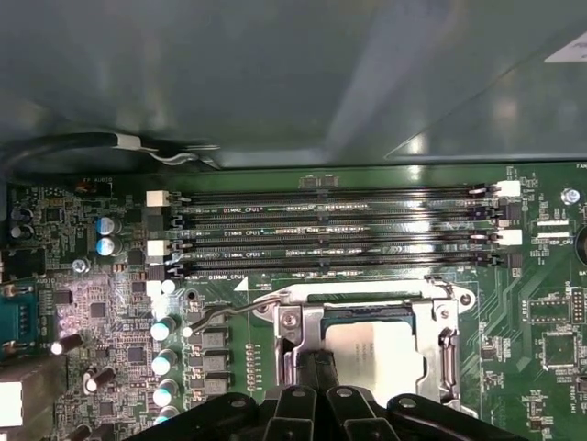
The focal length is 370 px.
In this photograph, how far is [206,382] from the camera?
0.161 m

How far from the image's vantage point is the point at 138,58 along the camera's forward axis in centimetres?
6.9

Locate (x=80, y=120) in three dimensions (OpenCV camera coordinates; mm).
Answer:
(-61, -30, 104)

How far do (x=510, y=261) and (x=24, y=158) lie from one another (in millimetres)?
181

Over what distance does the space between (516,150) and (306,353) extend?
12.7 centimetres

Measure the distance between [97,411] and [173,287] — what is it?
7.1 cm

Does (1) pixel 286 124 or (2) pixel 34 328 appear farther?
(2) pixel 34 328

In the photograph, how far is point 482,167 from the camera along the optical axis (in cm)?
16.9

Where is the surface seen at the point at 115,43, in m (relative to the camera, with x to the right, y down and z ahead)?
(-0.031, -0.032, 0.063)

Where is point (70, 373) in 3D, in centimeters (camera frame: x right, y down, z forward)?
(-10.3, 6.8, 16.6)

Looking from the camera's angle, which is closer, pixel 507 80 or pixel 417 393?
pixel 507 80

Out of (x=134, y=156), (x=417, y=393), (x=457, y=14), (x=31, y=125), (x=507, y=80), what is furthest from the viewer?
(x=417, y=393)

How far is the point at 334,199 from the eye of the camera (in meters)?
0.167

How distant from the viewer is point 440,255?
0.168 m

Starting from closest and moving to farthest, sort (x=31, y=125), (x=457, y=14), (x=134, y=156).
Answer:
(x=457, y=14) → (x=31, y=125) → (x=134, y=156)

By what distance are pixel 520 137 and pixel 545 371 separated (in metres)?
0.115

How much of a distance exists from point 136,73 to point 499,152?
0.485 ft

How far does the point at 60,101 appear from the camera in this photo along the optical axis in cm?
8.9

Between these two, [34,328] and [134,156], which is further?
[34,328]

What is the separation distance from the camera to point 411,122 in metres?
0.111

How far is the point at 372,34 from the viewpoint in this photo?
61 mm

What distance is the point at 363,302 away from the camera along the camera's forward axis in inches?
6.58

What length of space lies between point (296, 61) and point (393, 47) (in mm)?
19
